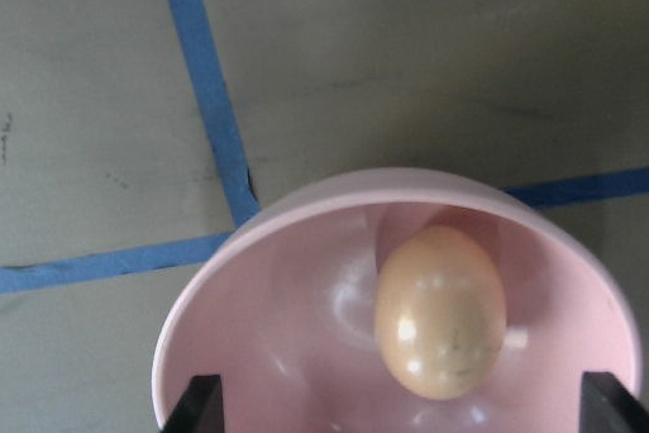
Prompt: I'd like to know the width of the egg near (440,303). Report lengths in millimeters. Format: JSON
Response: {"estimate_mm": 41}

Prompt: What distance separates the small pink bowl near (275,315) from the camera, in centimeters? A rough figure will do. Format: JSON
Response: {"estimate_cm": 20}

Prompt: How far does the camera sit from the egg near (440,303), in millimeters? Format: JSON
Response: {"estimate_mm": 178}

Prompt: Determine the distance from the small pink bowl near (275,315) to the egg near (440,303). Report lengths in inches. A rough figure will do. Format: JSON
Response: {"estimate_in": 2}

